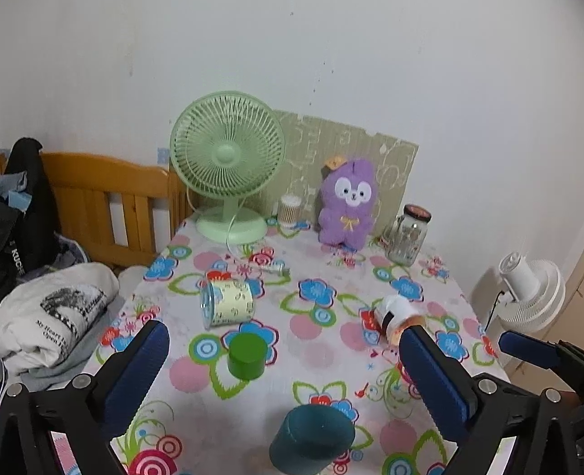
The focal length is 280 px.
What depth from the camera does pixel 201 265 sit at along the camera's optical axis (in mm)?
528

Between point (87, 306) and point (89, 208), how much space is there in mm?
406

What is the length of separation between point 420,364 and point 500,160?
2.870ft

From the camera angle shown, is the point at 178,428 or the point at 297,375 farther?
the point at 297,375

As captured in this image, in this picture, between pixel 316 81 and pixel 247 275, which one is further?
pixel 316 81

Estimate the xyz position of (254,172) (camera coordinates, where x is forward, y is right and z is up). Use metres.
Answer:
(0.513, -0.070, 0.123)

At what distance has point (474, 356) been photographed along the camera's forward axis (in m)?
0.418

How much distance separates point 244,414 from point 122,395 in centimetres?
27.9

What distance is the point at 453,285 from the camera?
2.058ft

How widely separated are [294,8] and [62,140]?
2.622 feet

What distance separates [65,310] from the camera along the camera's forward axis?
41.3cm

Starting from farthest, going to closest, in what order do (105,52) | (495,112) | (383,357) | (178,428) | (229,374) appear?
1. (495,112)
2. (105,52)
3. (383,357)
4. (229,374)
5. (178,428)

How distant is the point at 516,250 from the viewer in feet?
2.656

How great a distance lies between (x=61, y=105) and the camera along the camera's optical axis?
0.578 metres

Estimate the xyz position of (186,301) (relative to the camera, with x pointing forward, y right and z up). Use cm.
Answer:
(43.6, -17.7, -10.8)

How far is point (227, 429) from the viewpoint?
0.870 feet

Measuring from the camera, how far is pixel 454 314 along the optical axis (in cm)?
52.4
